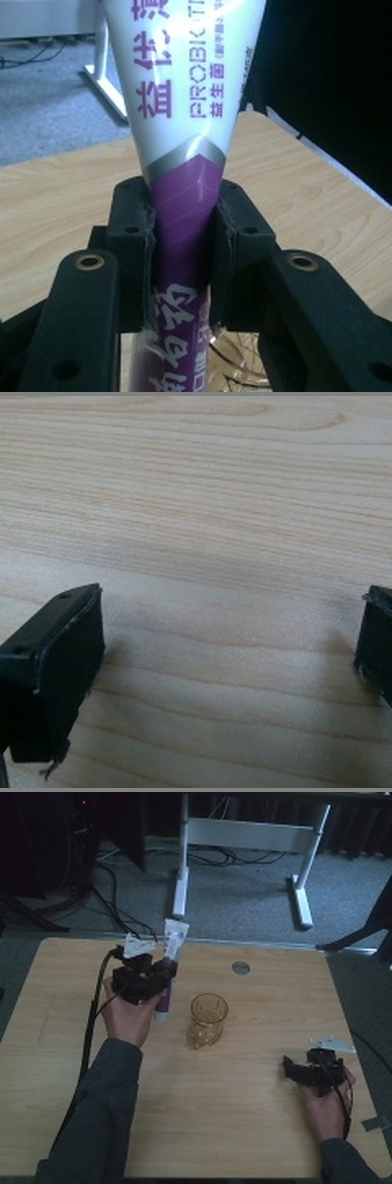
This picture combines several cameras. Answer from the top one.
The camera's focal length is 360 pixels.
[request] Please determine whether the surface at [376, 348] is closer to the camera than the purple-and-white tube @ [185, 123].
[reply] yes
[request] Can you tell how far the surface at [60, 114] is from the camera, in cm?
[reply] I'd estimate 146.7 cm.
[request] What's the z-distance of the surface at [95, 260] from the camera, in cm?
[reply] Roughly 7.2 cm from the viewpoint.
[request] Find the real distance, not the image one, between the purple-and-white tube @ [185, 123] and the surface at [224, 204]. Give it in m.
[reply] Just about 0.023 m.
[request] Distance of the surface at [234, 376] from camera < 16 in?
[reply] yes
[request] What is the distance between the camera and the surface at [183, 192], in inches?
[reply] Around 3.4 in.
